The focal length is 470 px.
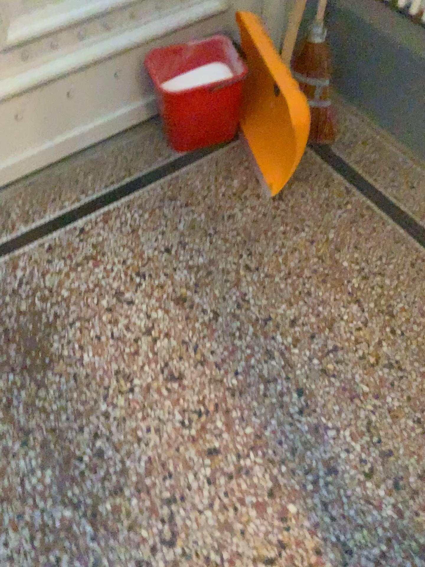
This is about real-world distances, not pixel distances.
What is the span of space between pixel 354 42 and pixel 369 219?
64 centimetres

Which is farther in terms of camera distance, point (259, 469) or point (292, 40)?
point (292, 40)

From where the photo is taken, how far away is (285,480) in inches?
42.7

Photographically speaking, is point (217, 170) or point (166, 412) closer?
point (166, 412)

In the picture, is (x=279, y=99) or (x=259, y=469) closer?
(x=259, y=469)

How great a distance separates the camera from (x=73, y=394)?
121 centimetres

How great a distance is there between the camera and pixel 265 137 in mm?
1579

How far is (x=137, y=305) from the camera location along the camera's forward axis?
135 cm

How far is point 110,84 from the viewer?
156cm

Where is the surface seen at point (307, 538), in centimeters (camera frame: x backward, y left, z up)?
(-102, -21, -57)

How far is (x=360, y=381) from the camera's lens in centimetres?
121

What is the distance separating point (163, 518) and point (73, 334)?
534mm

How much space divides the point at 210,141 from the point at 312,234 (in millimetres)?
496

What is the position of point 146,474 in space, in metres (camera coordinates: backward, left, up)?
(-1.10, 0.15, -0.46)

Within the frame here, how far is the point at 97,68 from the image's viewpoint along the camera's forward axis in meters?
1.48

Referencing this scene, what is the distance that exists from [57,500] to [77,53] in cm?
123

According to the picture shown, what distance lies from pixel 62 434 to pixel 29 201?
795 millimetres

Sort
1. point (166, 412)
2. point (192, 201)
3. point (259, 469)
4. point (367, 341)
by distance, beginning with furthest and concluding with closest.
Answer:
point (192, 201), point (367, 341), point (166, 412), point (259, 469)

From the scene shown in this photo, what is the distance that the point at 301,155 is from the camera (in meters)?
1.65

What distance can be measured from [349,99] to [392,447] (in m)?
1.23

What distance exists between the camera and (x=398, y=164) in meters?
1.61

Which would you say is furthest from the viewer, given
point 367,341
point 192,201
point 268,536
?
point 192,201

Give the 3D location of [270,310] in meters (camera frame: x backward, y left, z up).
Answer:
(-1.32, -0.17, -0.09)
